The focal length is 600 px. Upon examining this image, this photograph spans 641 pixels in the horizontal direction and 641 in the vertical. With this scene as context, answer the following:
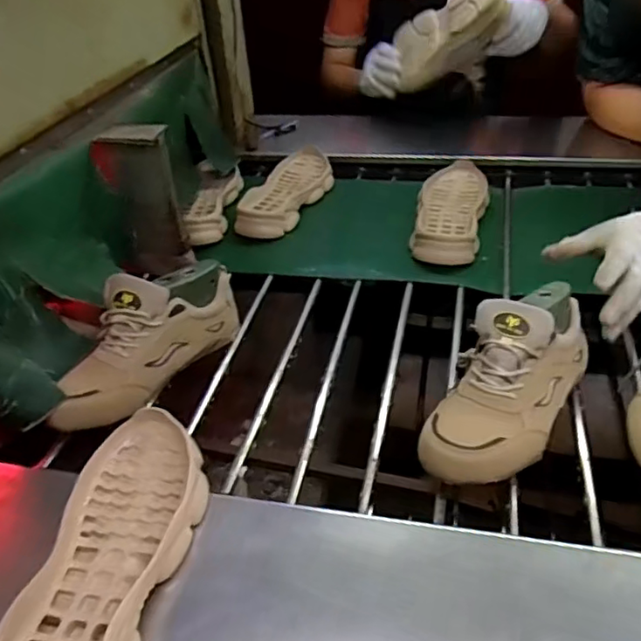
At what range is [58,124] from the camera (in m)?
0.761

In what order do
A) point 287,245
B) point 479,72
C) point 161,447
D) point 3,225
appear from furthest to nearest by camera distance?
point 479,72
point 287,245
point 3,225
point 161,447

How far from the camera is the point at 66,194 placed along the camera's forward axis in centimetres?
76.8

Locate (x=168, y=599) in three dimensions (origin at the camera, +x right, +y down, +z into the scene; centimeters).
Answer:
(-12.5, 23.1, 50.0)

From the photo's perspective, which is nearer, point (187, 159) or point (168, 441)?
point (168, 441)

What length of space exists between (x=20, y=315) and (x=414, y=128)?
115.5 centimetres

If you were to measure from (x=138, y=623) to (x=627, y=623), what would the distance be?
1.213 feet

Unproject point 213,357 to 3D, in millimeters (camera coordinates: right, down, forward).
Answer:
(-140, 49, 790)

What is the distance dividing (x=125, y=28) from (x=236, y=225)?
33.6 cm

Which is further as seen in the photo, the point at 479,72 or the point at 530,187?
the point at 479,72

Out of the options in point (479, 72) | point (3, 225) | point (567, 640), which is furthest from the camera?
point (479, 72)

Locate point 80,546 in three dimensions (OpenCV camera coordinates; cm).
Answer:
(-20.5, 19.3, 51.6)

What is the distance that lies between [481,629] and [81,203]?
0.682 metres

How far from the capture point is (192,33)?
109.2 cm

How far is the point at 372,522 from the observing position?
1.694ft

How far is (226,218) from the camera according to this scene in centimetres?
106.7

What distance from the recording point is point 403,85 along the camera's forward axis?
123.7cm

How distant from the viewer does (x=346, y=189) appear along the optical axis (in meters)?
1.138

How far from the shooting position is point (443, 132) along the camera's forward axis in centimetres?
154.0

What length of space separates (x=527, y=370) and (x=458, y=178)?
0.573m

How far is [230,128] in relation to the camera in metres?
1.248

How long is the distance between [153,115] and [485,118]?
93.5 centimetres
